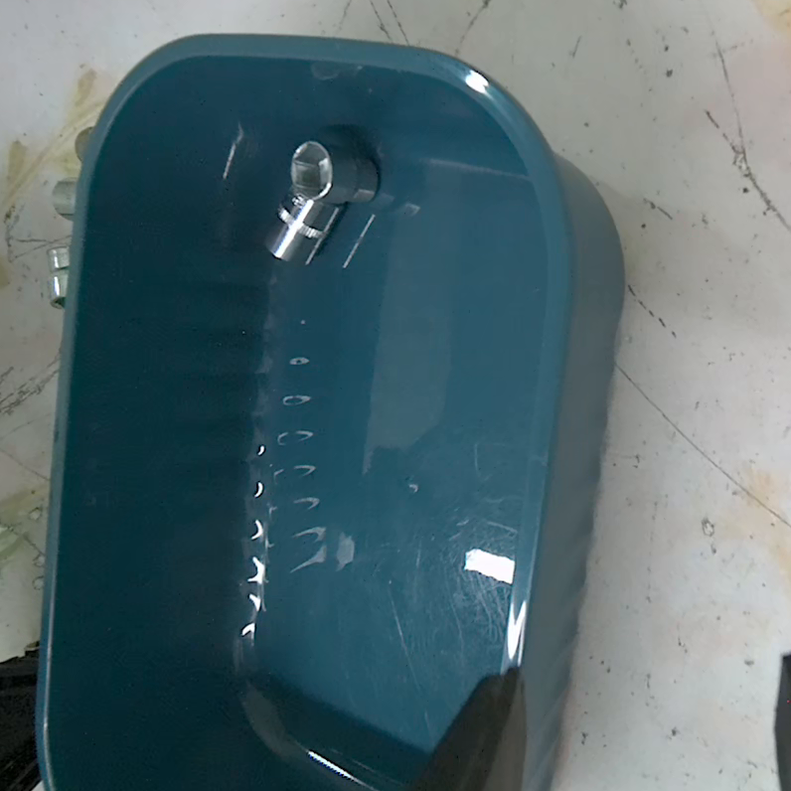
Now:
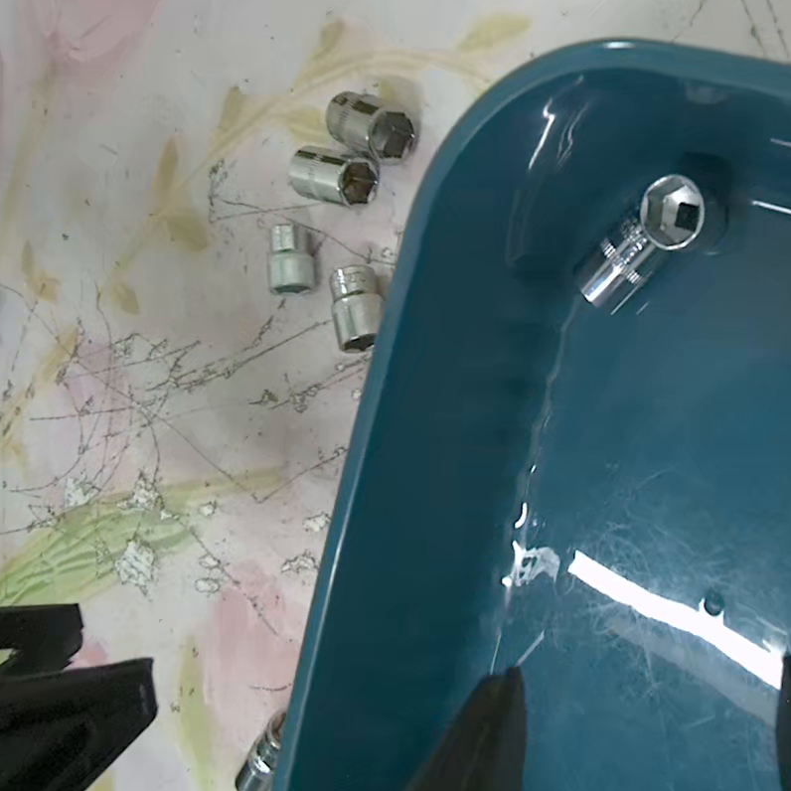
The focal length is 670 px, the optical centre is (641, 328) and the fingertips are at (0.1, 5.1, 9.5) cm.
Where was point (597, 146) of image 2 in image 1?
[256, 130]
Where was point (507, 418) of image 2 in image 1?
[232, 367]
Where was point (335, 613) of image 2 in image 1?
[68, 527]
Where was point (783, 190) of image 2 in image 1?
[418, 145]
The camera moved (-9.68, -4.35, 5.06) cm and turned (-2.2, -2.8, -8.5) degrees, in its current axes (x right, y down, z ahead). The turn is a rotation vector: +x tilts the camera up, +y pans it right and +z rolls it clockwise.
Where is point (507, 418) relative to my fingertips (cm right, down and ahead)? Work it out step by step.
Same point in image 1: (232, 367)
Lens distortion: small
Without the rotation = (232, 367) rotated by (2.2, 2.8, 8.5) degrees = (276, 284)
Disparity in x = 276 − 507 = -231 px
Pixels from centre = 276 − 641 = -365 px
Depth = (focal length × move right − pixels from centre × move ahead) ÷ disparity = (670 × (-9.68) − (-365) × 5.06) ÷ (-231) = (-6485.6 − (-1846.9)) ÷ (-231) = -4638.7 ÷ (-231) = 20.1 cm
Right of the camera ≈ -4.0 cm
Down from the camera ≈ 2.5 cm
From the fingertips = (right, down, depth) − fingertips = (-4.0, 2.5, 20.1) − (0.1, 5.1, 9.5) = (-4.1, -2.6, 10.6) cm
Is that point where the fingertips would close? no
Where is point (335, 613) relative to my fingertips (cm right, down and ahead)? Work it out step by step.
Same point in image 1: (68, 527)
Lens distortion: small
Without the rotation = (68, 527) rotated by (2.2, 2.8, 8.5) degrees = (107, 412)
Disparity in x = 107 − 335 = -228 px
Pixels from centre = 107 − 641 = -534 px
Depth = (focal length × move right − pixels from centre × move ahead) ÷ disparity = (670 × (-9.68) − (-534) × 5.06) ÷ (-228) = (-6485.6 − (-2702.04)) ÷ (-228) = -3783.56 ÷ (-228) = 16.6 cm
Right of the camera ≈ -7.6 cm
Down from the camera ≈ 6.6 cm
From the fingertips = (right, down, depth) − fingertips = (-7.6, 6.6, 16.6) − (0.1, 5.1, 9.5) = (-7.7, 1.5, 7.1) cm
Is that point where the fingertips would close? no
